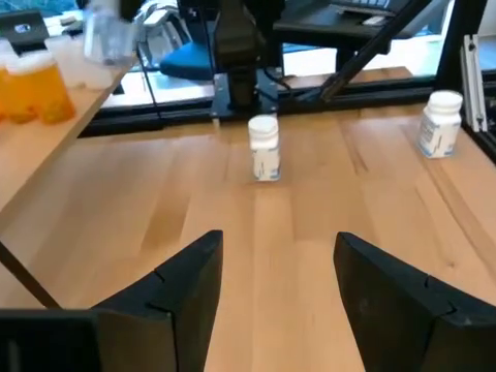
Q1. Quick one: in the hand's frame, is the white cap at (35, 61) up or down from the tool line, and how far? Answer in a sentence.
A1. For the arm to point straight at the white cap at (35, 61), its up/down shift in the gripper frame is 6.2 cm up.

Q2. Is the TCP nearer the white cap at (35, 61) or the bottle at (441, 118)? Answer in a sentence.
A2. Measured against the white cap at (35, 61) and the bottle at (441, 118), the gripper tips sit closer to the white cap.

